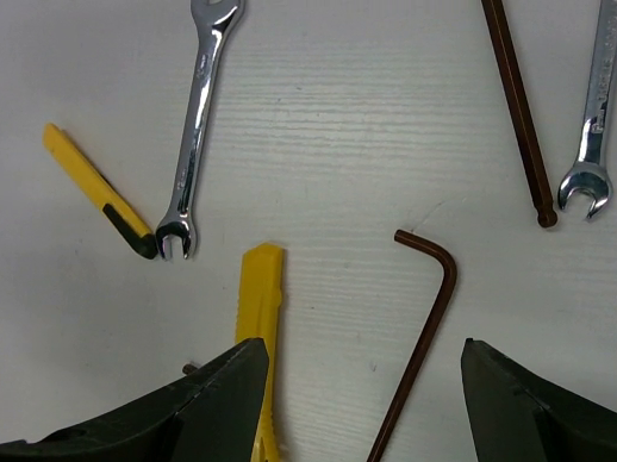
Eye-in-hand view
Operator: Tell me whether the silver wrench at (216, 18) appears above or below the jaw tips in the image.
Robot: In the image, the silver wrench at (216, 18) is above the jaw tips.
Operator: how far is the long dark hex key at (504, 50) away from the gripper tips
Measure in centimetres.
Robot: About 13.8 cm.
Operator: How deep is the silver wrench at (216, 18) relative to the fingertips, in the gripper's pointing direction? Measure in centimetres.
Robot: About 17.3 cm.
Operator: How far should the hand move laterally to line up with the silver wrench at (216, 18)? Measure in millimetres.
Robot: 75 mm left, approximately.
